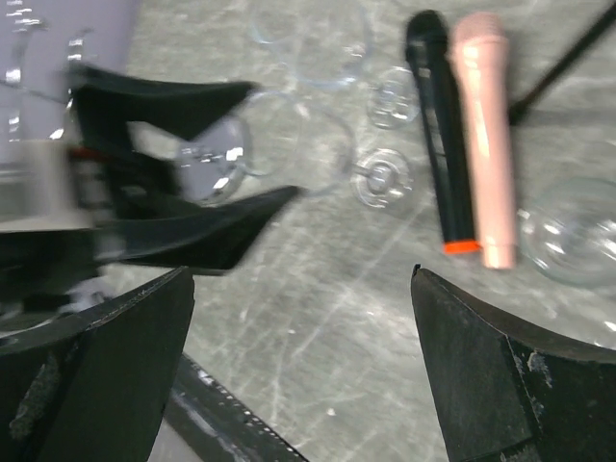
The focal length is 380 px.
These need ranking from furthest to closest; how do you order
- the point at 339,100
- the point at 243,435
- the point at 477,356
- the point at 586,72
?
the point at 243,435, the point at 339,100, the point at 586,72, the point at 477,356

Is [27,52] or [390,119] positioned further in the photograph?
[27,52]

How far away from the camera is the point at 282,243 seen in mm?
507

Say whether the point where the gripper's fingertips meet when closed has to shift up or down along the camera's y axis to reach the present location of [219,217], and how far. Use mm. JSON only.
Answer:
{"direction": "up", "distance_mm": 26}

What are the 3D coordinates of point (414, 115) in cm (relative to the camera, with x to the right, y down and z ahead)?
(10.8, -12.3, 41.2)

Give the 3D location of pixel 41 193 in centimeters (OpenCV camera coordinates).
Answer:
(-14.5, -1.9, 19.9)

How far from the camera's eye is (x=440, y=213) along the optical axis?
0.364 meters

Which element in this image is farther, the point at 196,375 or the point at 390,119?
the point at 196,375

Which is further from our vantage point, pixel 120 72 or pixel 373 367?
pixel 120 72

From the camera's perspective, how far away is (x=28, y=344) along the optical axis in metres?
0.074

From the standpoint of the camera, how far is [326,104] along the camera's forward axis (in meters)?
0.481

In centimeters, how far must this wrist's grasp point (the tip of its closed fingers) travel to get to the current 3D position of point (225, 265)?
12.8

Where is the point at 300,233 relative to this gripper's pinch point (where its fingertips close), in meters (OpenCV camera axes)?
(-0.013, -0.013, 0.341)

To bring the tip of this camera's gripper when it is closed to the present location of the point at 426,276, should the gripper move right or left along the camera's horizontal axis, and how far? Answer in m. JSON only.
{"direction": "right", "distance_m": 0.043}

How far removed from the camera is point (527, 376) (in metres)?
0.066

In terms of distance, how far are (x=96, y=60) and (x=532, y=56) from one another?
0.797 m

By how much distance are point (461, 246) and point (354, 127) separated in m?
0.196

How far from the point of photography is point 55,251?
0.218 meters

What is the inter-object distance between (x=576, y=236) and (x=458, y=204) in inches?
3.93

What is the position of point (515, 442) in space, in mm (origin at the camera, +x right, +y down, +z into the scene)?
(39, 41, 72)

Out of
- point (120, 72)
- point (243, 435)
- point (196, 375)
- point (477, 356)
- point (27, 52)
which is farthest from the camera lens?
point (120, 72)

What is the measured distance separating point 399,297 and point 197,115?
0.889 feet

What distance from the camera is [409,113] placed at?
41.5 cm

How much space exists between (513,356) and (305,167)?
1.437 ft

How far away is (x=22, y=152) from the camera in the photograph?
19.9cm

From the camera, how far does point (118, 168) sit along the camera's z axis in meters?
0.244

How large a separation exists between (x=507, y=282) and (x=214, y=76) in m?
0.523
